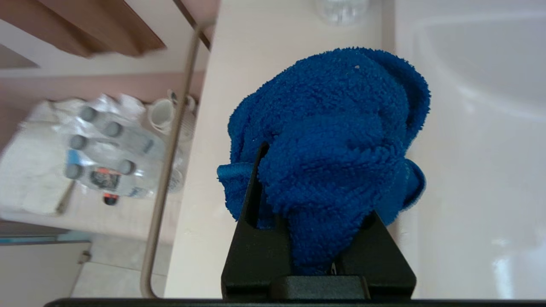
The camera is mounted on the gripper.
Q1. Please report the distance between the lens and the spot at pixel 405,245. Use metres. Format: JSON
A1. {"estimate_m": 0.211}

Q2. Could you estimate how far the spot at pixel 431,171 is from the camera? Use metres. Format: JSON
A2. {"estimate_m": 0.293}

